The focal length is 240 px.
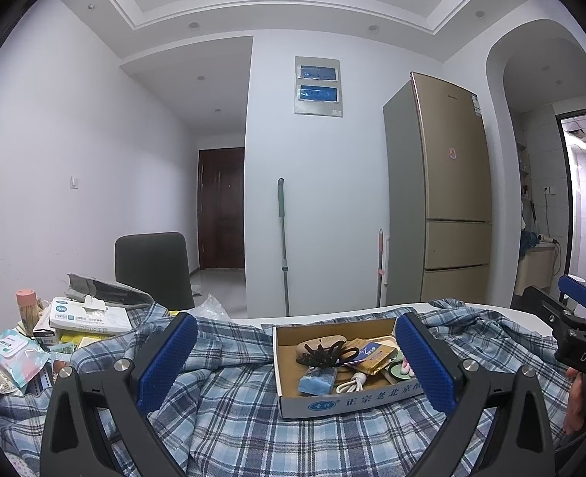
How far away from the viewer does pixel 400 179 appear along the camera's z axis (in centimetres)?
129.8

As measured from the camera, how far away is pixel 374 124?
1448 millimetres

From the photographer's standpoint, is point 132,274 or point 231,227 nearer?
point 132,274

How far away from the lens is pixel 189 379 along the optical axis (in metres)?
0.246

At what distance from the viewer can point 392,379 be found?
26.2cm

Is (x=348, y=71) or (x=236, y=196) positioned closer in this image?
(x=348, y=71)

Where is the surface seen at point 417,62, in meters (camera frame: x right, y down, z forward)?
(1.057, -1.526, 1.424)

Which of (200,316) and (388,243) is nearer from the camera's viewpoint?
(200,316)

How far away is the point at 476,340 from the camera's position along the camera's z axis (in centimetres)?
32.7

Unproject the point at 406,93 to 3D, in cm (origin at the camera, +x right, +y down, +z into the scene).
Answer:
(63.5, -82.7, 105.4)

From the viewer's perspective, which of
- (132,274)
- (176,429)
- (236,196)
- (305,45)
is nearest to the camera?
(176,429)

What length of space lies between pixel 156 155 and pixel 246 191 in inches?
71.34

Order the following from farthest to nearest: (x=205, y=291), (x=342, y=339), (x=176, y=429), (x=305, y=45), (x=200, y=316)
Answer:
1. (x=205, y=291)
2. (x=305, y=45)
3. (x=200, y=316)
4. (x=342, y=339)
5. (x=176, y=429)

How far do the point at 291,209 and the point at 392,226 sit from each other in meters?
0.663

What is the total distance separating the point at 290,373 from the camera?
0.313 metres

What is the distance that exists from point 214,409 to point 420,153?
1.280 meters

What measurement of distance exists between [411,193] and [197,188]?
12.159 feet

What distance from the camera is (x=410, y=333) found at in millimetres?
93

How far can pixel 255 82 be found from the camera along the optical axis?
137.8 cm

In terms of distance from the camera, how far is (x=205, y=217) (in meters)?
4.014

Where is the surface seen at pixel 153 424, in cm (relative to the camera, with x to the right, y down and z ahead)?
(-14.9, 19.4, 16.0)

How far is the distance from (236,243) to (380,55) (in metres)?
3.506

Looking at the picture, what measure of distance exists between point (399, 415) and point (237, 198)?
404.8 cm
